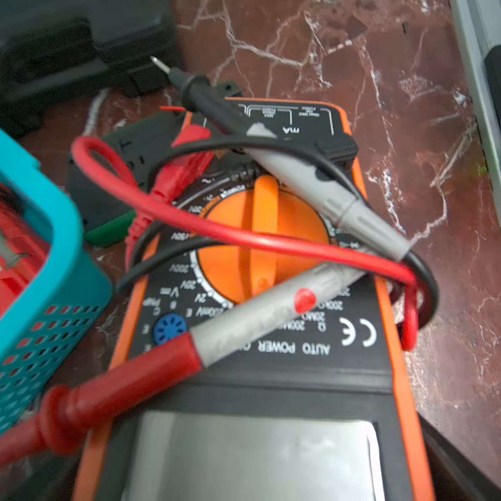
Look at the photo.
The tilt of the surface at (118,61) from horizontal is 84°.
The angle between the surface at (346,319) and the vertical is 78°.
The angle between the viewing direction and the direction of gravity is 19°.
